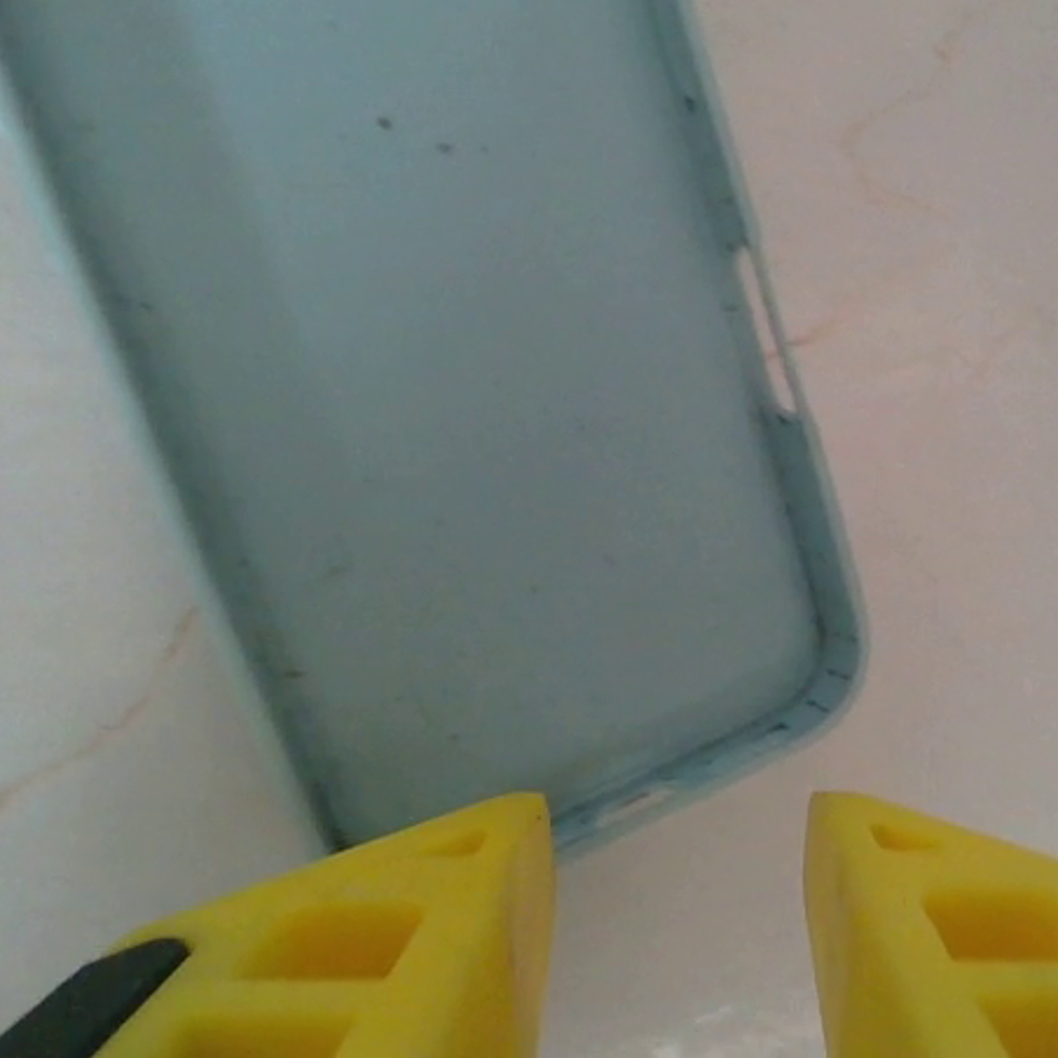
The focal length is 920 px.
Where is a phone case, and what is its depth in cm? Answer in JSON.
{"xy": [429, 338], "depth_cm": 11.1}
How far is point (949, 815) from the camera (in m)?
0.140
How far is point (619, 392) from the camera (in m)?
0.120
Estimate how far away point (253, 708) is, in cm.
10.6
